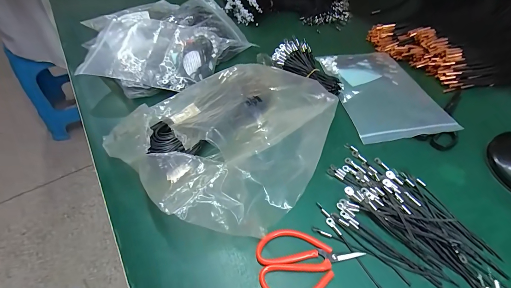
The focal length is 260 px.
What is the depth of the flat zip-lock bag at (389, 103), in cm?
46.8
